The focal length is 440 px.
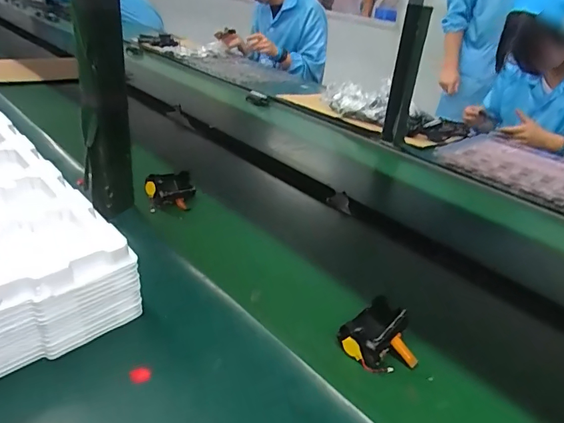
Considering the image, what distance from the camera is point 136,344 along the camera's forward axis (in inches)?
17.65

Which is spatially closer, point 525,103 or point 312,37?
point 525,103

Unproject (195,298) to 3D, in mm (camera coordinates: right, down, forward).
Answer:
(-95, 96, 492)

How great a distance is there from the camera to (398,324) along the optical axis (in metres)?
0.459

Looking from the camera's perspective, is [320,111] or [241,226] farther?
[320,111]

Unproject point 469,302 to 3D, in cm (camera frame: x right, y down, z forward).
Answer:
(27.4, 13.3, 63.1)

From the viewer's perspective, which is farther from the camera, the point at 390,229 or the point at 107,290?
the point at 390,229

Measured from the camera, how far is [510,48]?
3.492ft

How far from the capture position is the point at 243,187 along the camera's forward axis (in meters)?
0.810

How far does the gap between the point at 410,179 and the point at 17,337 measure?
0.853 m

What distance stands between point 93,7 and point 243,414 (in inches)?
20.55

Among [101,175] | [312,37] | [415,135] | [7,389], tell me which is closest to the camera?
[7,389]

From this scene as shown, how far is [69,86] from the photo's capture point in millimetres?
1373

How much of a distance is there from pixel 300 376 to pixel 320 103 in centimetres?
103.7

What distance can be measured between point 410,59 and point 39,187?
0.775 metres

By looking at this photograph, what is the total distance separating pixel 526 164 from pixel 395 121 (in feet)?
1.041

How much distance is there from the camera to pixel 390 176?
1062 mm

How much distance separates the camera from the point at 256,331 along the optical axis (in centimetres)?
44.3

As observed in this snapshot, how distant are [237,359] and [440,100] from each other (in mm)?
1719

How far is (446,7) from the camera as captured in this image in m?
1.664

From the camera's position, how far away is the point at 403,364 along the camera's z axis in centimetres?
45.1

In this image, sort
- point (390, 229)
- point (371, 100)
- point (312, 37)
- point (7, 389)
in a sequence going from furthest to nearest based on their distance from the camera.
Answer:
point (312, 37), point (371, 100), point (390, 229), point (7, 389)

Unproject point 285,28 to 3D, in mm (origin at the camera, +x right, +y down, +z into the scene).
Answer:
(15, -751, 1813)
